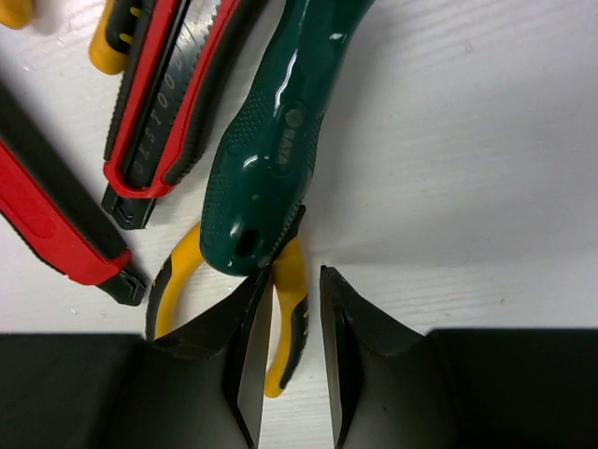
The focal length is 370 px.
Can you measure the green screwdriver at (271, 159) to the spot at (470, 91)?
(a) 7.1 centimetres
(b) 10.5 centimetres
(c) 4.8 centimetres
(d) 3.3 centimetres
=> a
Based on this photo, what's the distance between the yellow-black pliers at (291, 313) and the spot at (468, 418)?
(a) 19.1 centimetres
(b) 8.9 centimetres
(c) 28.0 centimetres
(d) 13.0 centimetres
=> d
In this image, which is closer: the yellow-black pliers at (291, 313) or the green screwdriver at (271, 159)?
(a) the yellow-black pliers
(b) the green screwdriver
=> b
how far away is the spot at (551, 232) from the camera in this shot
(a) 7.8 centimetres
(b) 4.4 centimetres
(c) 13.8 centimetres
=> c
